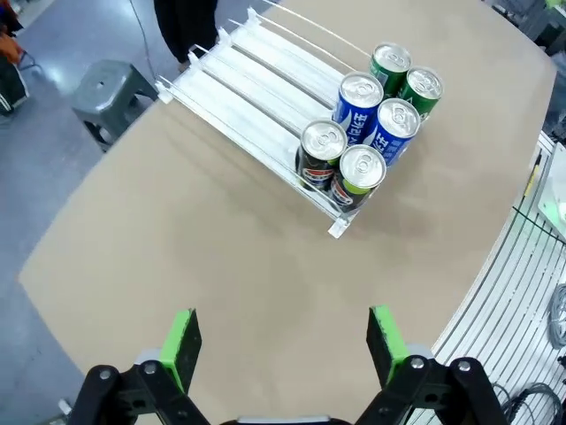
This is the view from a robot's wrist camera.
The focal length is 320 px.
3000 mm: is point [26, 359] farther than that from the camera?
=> No.
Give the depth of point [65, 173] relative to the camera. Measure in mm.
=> Approximately 1428 mm.
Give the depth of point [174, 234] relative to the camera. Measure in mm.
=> Approximately 452 mm.
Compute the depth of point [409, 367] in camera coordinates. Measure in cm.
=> Approximately 9.3 cm.
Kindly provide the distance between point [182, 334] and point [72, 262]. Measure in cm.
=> Approximately 44.6 cm.
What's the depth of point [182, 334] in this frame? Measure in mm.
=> Approximately 120 mm.
